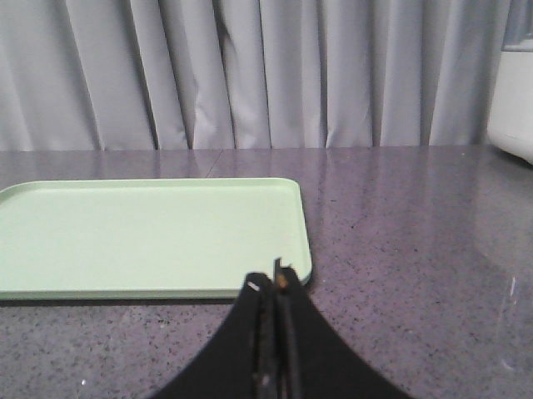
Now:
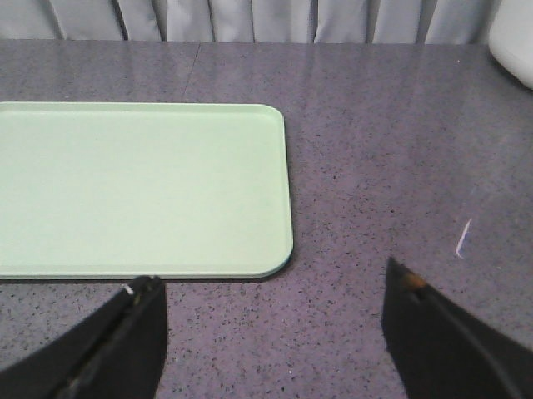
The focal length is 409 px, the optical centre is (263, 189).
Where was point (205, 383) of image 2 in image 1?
hidden
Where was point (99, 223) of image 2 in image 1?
[113, 260]
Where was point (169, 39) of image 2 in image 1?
[195, 147]
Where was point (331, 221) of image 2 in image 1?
[351, 257]
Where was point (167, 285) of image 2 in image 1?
[178, 307]
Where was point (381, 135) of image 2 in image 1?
[396, 199]
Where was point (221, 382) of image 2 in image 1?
hidden
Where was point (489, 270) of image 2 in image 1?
[531, 293]
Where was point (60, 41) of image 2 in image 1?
[98, 151]
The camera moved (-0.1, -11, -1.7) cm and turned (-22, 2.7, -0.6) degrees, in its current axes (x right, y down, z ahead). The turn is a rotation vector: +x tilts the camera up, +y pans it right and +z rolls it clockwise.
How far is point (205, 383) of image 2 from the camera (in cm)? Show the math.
In image 1: hidden, so can't triangulate
Depth ≈ 26.9 cm
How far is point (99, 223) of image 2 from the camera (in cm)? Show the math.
In image 1: (113, 260)
Lens distortion: small
With the camera's turn undone = (113, 260) rotated by (22, -2.7, 0.6) degrees = (89, 99)
Shift in y = 99 - 223 = -124 px
Pixels from centre = 99 - 189 = -90 px
Depth = (focal length · move down - pixels from centre · move ahead) / shift = (409 · (-11) - (-90) · (-1.7)) / (-124) = (-4499 - 153) / (-124) = -4652 / (-124) = 37.5 cm
